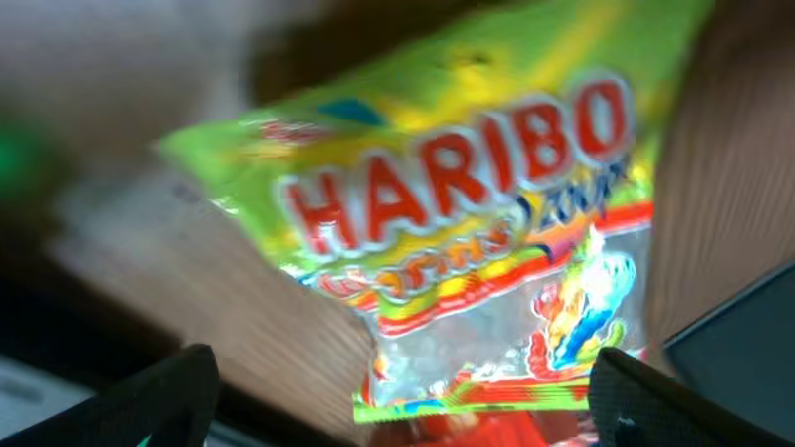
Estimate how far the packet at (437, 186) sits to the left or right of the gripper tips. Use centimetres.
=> 1.1 cm right.
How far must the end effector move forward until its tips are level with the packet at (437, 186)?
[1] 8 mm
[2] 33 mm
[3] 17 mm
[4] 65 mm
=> [2]
